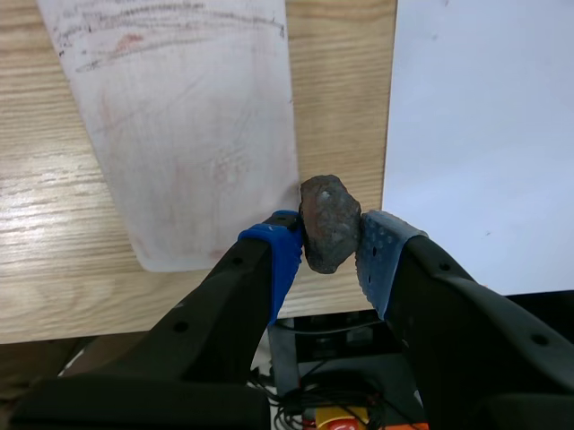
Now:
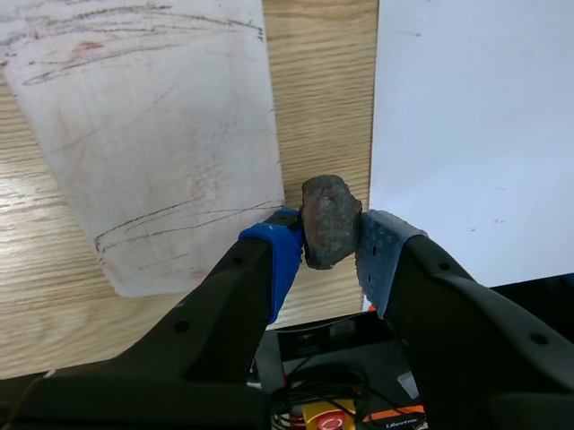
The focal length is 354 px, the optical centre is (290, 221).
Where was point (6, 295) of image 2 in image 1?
[47, 262]
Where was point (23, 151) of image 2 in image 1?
[71, 131]
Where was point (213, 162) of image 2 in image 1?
[235, 148]
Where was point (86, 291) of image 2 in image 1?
[115, 264]
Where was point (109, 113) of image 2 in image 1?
[145, 98]
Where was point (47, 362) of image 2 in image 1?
[76, 329]
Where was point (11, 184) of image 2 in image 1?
[58, 160]
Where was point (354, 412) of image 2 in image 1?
[367, 421]
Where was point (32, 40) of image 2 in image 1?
[86, 33]
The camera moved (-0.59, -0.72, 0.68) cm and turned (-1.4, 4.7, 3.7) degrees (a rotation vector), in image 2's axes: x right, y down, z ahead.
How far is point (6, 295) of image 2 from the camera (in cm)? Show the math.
In image 1: (47, 262)
Lens distortion: small
With the camera's turn undone = (47, 262) rotated by (1.4, -4.7, -3.7) degrees = (6, 273)
Shift in y = 273 − 295 = -22 px
Pixels from centre = 273 − 221 = 52 px
Depth = (focal length × move down − pixels from centre × move ahead) / shift = (354 × (-0.72) − 52 × 0.68) / (-22) = (-254.88 − 35.36) / (-22) = -290.24 / (-22) = 13.2 cm
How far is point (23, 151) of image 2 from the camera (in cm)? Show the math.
In image 1: (71, 131)
Lens distortion: small
With the camera's turn undone = (71, 131) rotated by (1.4, -4.7, -3.7) degrees = (21, 132)
Shift in y = 132 − 151 = -19 px
Pixels from centre = 132 − 221 = -89 px
Depth = (focal length × move down − pixels from centre × move ahead) / shift = (354 × (-0.72) − (-89) × 0.68) / (-19) = (-254.88 − (-60.52)) / (-19) = -194.36 / (-19) = 10.2 cm
